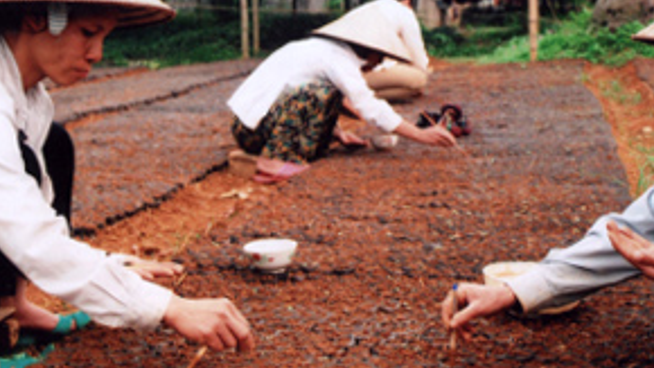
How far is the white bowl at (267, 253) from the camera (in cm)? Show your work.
Endpoints: (242, 248), (297, 251)
Actual size ≈ 20.9 cm
Size in the image = √((297 - 242)² + (251 - 248)²) = 55 px
Focal length ≈ 810 px
Depth = focal length · actual size / size in the image = 810 · 20.9 / 55 = 307.8 cm
